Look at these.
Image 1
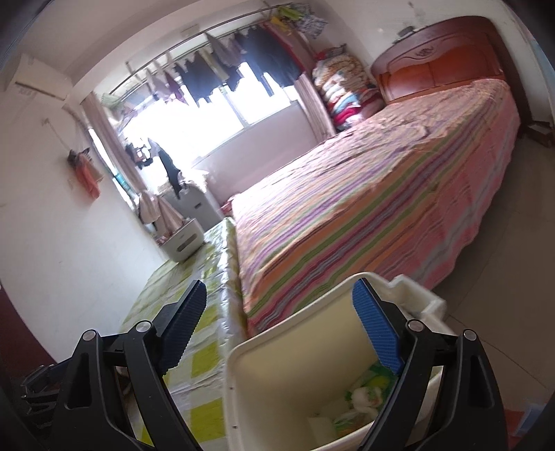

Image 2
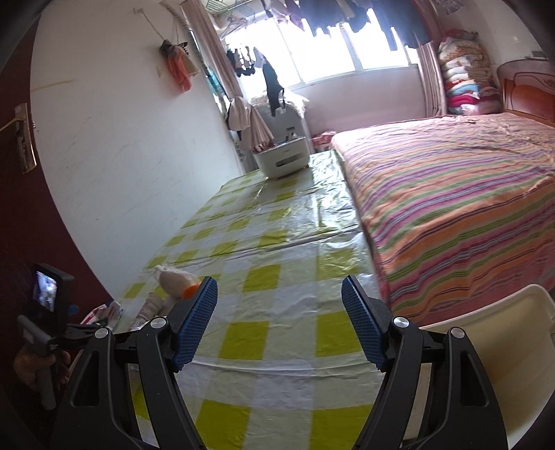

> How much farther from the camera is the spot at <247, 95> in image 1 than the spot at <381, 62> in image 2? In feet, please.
2.2 feet
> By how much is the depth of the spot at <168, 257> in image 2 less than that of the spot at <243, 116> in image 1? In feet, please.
7.1 feet
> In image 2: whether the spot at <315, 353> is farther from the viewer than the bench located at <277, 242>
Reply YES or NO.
NO
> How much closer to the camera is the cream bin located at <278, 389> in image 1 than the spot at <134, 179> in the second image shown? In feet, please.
1.6 feet
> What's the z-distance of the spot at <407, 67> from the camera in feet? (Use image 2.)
5.9 feet
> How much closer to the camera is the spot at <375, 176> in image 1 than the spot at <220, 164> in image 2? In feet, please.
3.3 feet
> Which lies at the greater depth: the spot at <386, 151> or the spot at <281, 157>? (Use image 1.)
the spot at <281, 157>
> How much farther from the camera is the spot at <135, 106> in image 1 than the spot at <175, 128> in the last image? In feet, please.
2.7 feet
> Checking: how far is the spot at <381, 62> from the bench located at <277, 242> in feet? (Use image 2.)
9.6 feet
